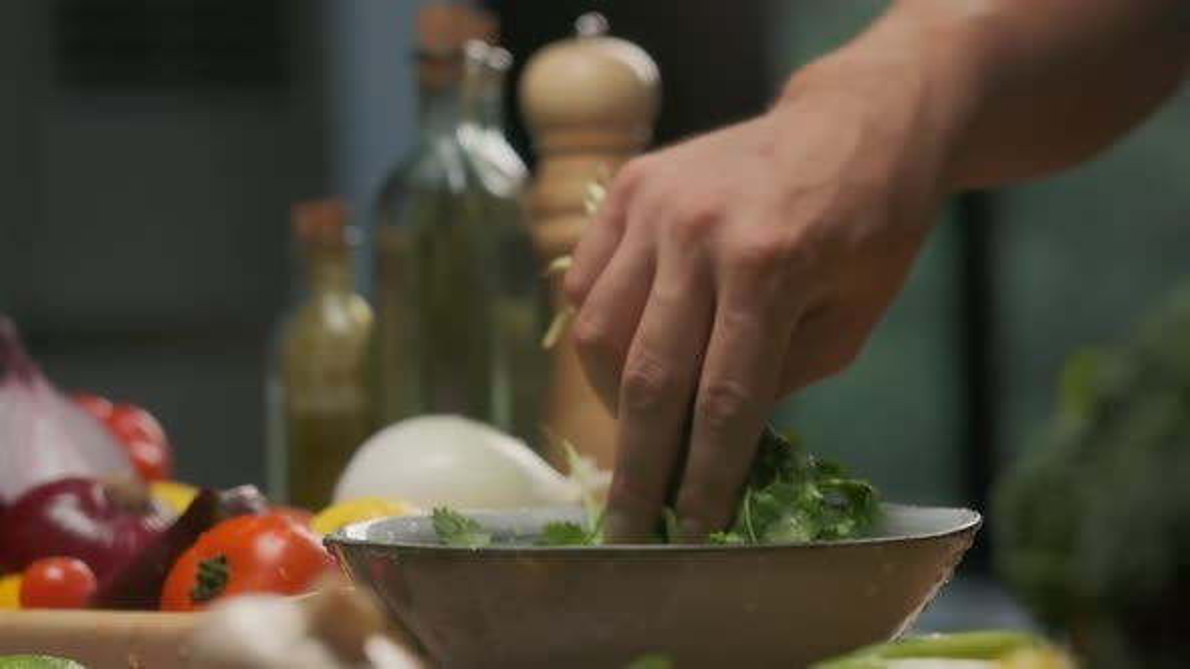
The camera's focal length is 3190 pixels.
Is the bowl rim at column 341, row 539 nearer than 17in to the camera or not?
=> no
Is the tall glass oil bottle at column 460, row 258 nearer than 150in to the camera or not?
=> yes
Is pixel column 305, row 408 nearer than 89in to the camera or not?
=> yes
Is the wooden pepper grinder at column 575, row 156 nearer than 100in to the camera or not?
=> yes
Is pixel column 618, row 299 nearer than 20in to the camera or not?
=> no
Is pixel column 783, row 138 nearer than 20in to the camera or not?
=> no
